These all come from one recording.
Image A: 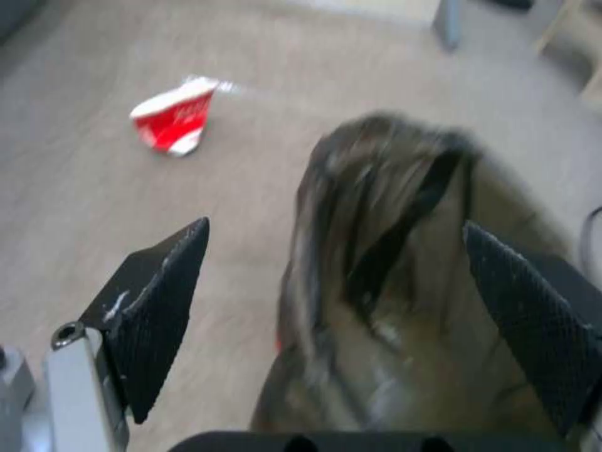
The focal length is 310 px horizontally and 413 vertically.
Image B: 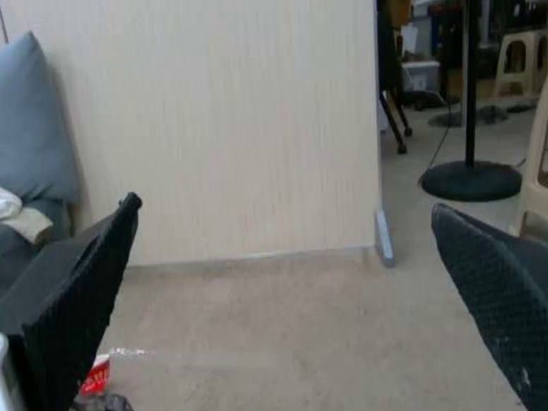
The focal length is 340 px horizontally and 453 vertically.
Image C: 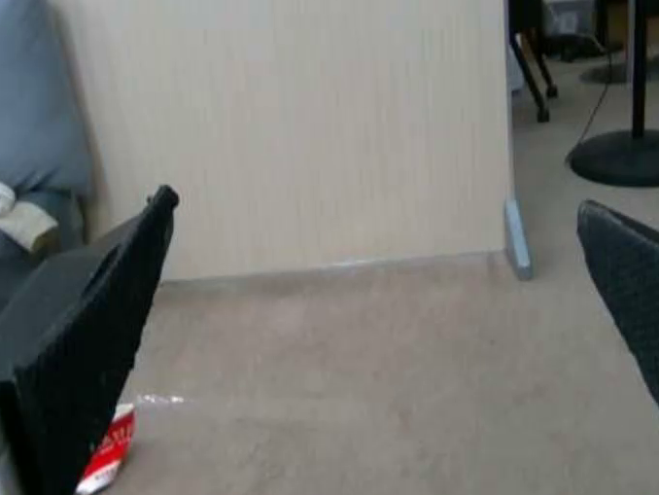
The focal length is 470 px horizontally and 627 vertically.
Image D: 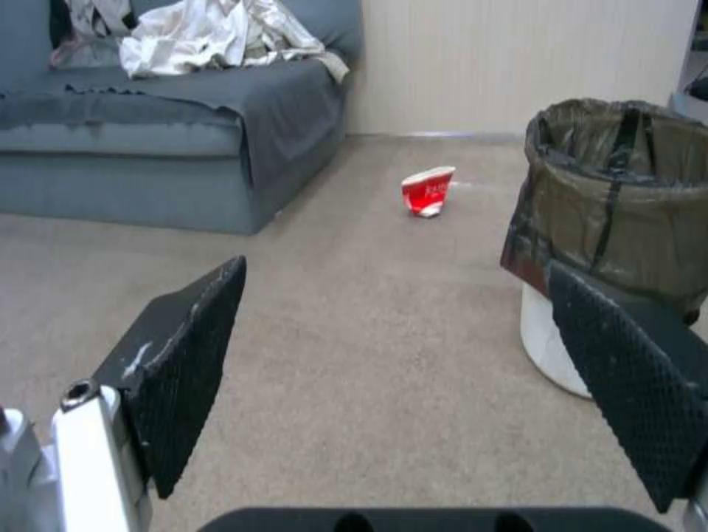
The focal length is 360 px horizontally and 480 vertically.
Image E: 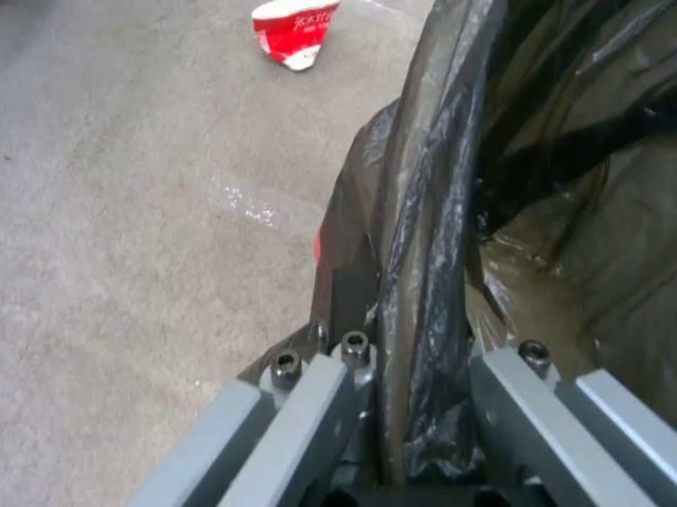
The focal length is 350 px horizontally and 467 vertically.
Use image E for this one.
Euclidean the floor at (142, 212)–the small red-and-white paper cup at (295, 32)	0.31 metres.
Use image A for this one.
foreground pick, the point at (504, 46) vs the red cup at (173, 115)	The red cup at (173, 115).
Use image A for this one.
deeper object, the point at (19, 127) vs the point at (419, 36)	The point at (419, 36).
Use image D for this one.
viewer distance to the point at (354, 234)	0.92 metres.
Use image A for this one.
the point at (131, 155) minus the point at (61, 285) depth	0.14 metres.
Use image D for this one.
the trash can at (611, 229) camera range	0.41 metres.
